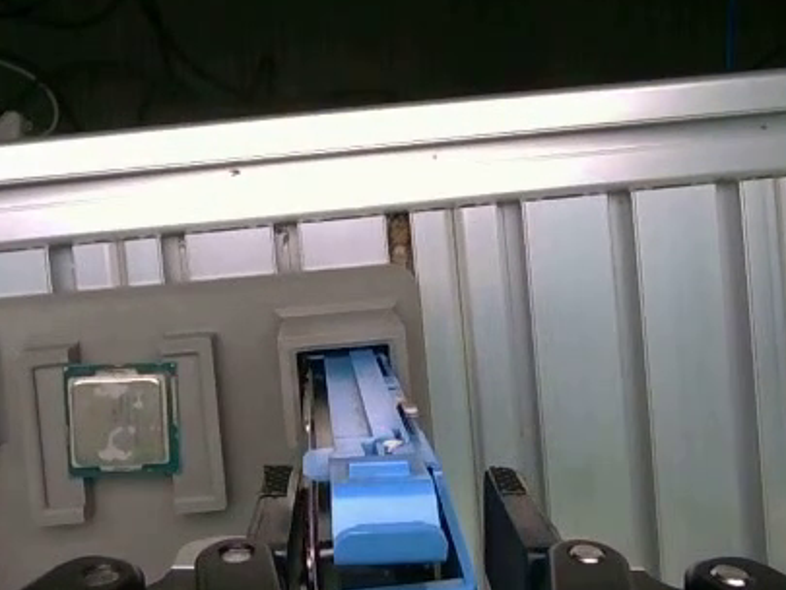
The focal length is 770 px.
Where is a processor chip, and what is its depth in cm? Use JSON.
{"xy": [123, 406], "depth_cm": 25.1}
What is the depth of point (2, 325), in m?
0.261
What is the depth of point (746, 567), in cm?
10.4
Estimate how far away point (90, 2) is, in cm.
109.3
